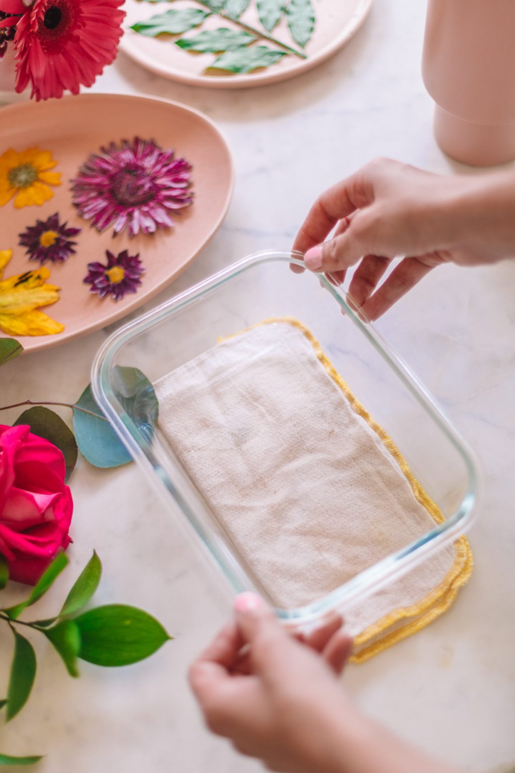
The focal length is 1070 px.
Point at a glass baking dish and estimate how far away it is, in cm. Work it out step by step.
Position in the image: (348, 360)
Endpoints: (141, 316), (465, 526)
Size in the image = √((465 - 141)² + (526 - 316)²) = 386 px
Real size ≈ 24.4 cm
Distance from the camera = focal length · real size / size in the image = 1070 · 24.4 / 386 = 67.6 cm
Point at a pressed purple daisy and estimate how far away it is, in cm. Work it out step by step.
Position in the image: (132, 186)
Endpoints: (73, 194), (189, 180)
Size in the image = √((189 - 73)² + (194 - 180)²) = 117 px
Real size ≈ 8.2 cm
Distance from the camera = focal length · real size / size in the image = 1070 · 8.2 / 117 = 75.0 cm
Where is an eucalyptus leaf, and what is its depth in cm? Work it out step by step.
Position in the image: (99, 427)
Endpoints: (85, 457), (146, 376)
Size in the image = √((146 - 85)² + (457 - 376)²) = 101 px
Real size ≈ 6.4 cm
Distance from the camera = focal length · real size / size in the image = 1070 · 6.4 / 101 = 67.8 cm
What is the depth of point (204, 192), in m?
0.73
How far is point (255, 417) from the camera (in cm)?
68.7
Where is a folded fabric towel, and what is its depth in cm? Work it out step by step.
Position in the image: (306, 479)
Endpoints: (201, 354), (424, 623)
Size in the image = √((424 - 201)² + (623 - 354)²) = 349 px
Real size ≈ 21.7 cm
Distance from the camera = focal length · real size / size in the image = 1070 · 21.7 / 349 = 66.5 cm
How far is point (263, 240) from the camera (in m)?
0.75
